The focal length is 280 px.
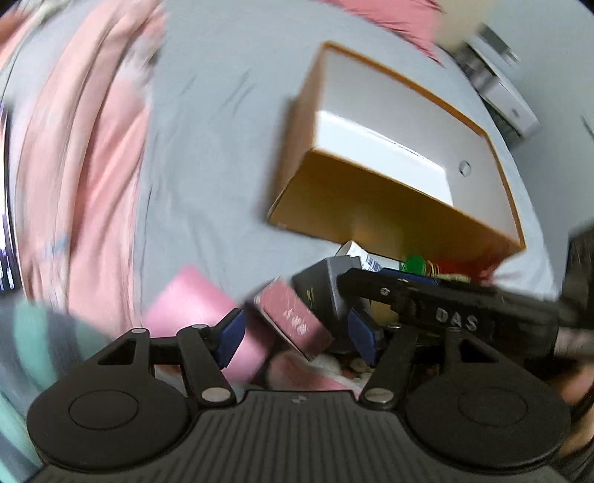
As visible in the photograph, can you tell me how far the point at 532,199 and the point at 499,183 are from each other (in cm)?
131.9

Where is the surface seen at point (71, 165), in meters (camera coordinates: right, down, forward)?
(-0.177, -0.064, 0.154)

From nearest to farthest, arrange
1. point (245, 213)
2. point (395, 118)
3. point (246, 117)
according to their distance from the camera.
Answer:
1. point (245, 213)
2. point (246, 117)
3. point (395, 118)

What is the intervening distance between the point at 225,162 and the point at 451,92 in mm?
848

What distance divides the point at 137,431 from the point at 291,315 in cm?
14.4

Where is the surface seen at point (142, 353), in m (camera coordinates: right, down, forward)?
(-0.049, 0.033, 0.073)

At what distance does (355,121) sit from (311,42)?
29.2cm

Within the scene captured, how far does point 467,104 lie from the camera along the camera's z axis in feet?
2.436

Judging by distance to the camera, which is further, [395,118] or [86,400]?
[395,118]

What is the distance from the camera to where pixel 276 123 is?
1.151 ft

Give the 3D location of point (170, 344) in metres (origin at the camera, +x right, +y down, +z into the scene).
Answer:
(-0.048, 0.036, 0.091)

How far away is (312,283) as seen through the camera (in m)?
0.226

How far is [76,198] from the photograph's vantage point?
18.1 centimetres

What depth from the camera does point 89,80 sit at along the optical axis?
15.4 centimetres

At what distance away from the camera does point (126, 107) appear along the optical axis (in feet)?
0.733

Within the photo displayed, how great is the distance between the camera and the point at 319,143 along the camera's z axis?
359 mm

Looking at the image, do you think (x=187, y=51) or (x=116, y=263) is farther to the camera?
(x=187, y=51)

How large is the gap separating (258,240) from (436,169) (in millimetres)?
358

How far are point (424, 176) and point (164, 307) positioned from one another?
1.391ft

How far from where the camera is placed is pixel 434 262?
1.047 feet

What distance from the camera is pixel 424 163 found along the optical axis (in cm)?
43.5

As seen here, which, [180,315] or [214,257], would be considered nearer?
[180,315]

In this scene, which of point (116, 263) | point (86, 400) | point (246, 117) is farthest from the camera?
point (246, 117)
